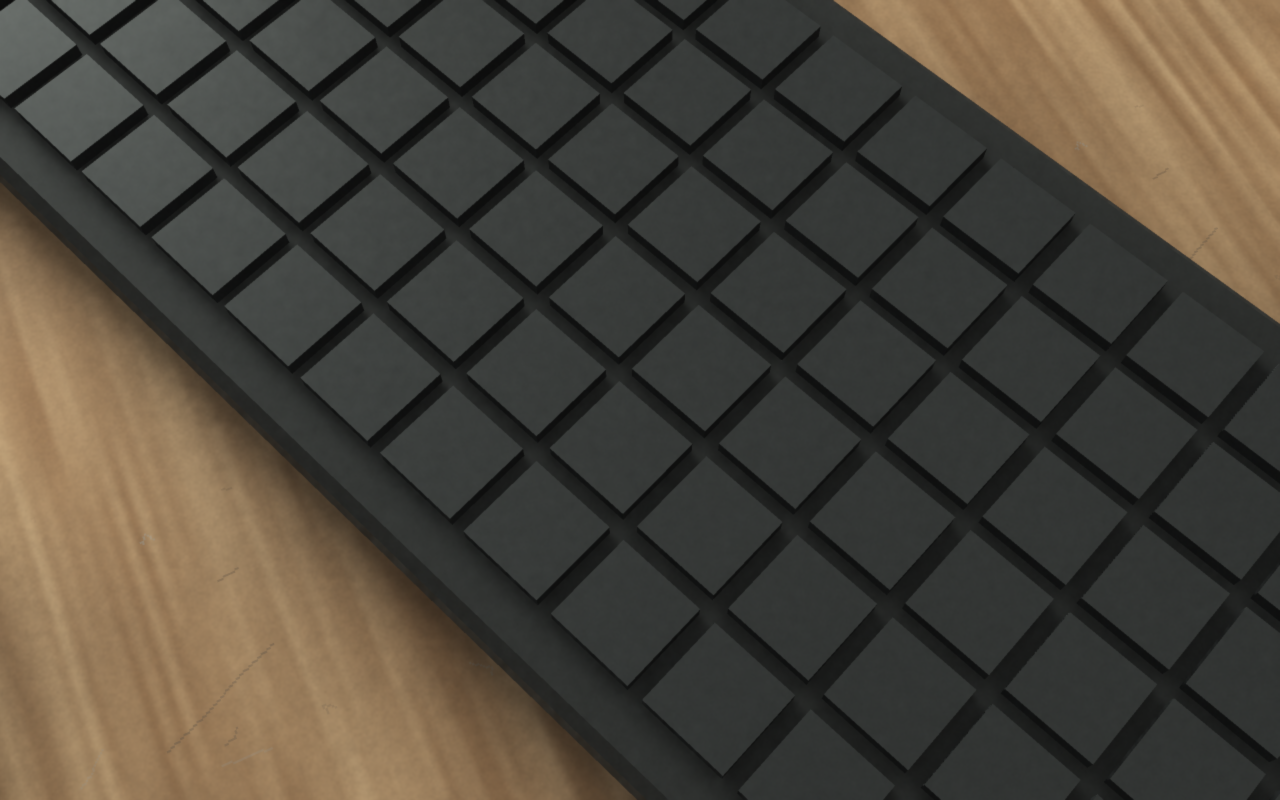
What's the camera depth reading for pixel (756, 429)?
A) 22.9 cm
B) 13.0 cm
Answer:
A
Check: pixel (1229, 569) nearer than 10 cm to camera?
A) Yes
B) No
Answer:
B
Which sits closer to the camera, pixel (724, 39) or pixel (1149, 581), in this frame?
A) pixel (1149, 581)
B) pixel (724, 39)
Answer:
A
Determine whether pixel (1082, 385) is positioned at a distance of less than 10 cm from the camera.
A) No
B) Yes
Answer:
A
In this picture, how far from the camera is pixel (1106, 264)?
A) 24.0 cm
B) 43.4 cm
C) 78.5 cm
Answer:
A
Find out if pixel (721, 240) is farther than 10 cm from the camera
A) No
B) Yes
Answer:
B
